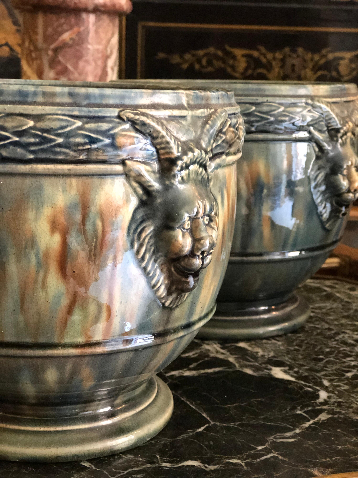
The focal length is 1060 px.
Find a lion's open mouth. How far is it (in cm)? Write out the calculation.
Pixel: (194, 267)
Opposite edges: (175, 271), (210, 260)
Apparent span = sqrt((210 - 175)**2 + (271 - 260)**2) = 37 px
Real span ~ 2.8 cm
Depth = focal length * real span / apparent span = 1060 * 2.8 / 37 = 80.2 cm
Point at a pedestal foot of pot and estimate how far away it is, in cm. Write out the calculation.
Pixel: (256, 320)
Opposite edges: (199, 330), (309, 312)
Apparent span = sqrt((309 - 199)**2 + (330 - 312)**2) = 111 px
Real span ~ 12.2 cm
Depth = focal length * real span / apparent span = 1060 * 12.2 / 111 = 116.5 cm
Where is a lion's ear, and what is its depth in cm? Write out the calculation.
Pixel: (143, 179)
Opposite edges: (129, 159), (154, 195)
Apparent span = sqrt((154 - 129)**2 + (195 - 159)**2) = 44 px
Real span ~ 3.3 cm
Depth = focal length * real span / apparent span = 1060 * 3.3 / 44 = 79.5 cm
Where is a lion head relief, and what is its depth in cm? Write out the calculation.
Pixel: (178, 202)
Opposite edges: (163, 303), (211, 114)
Apparent span = sqrt((211 - 163)**2 + (303 - 114)**2) = 195 px
Real span ~ 14.6 cm
Depth = focal length * real span / apparent span = 1060 * 14.6 / 195 = 79.4 cm
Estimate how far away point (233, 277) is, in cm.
110.2
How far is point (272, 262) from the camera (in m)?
1.091
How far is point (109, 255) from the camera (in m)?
0.787
